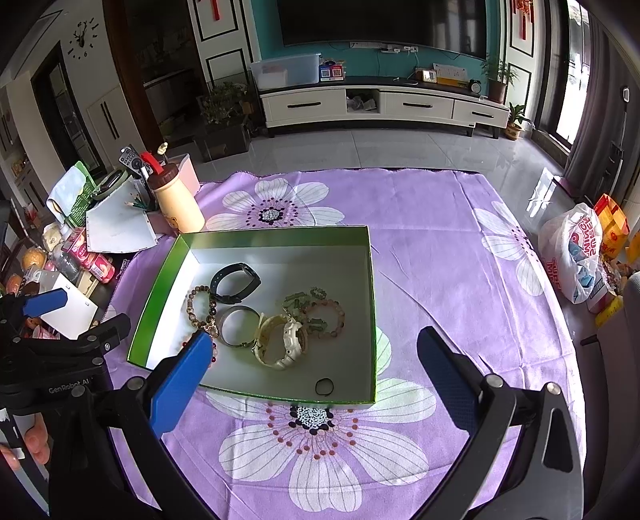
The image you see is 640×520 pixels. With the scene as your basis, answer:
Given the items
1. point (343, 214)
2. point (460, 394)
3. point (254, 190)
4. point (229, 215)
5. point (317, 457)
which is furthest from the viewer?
point (254, 190)

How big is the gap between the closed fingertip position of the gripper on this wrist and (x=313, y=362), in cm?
16.2

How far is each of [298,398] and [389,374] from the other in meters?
0.106

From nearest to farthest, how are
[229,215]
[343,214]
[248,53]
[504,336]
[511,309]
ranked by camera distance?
[504,336]
[511,309]
[343,214]
[229,215]
[248,53]

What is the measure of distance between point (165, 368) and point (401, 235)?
37.3 centimetres

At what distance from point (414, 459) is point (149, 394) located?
26.1cm

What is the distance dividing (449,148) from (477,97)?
0.571m

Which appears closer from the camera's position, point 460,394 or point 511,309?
point 460,394

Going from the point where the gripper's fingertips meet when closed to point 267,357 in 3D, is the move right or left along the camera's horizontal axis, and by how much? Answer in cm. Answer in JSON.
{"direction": "left", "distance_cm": 6.0}

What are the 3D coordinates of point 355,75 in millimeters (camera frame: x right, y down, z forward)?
(315, -1487, 1554)

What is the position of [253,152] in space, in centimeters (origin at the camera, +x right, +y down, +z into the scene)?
(-46.3, -78.4, 163.1)

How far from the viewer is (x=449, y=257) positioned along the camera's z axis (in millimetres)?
345

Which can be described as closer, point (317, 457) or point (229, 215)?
point (317, 457)

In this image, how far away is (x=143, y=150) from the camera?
1.950 metres

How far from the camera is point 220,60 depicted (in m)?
1.375

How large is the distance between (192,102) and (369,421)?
4053 millimetres

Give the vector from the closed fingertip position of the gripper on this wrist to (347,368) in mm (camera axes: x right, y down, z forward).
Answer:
(34, 86, 129)

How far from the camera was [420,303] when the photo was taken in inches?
11.96

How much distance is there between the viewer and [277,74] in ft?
4.389

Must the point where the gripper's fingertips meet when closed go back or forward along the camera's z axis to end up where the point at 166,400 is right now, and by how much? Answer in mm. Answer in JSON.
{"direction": "back", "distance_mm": 63}

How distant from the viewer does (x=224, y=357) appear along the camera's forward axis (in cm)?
27.9

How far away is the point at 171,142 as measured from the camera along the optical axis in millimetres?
2142

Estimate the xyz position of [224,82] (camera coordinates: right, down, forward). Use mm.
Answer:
(-742, -1428, 1494)

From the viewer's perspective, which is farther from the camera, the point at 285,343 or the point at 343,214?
the point at 343,214

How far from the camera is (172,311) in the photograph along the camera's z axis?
30.9cm

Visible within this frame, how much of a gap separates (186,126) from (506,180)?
3427 mm

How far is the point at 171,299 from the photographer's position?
309 mm
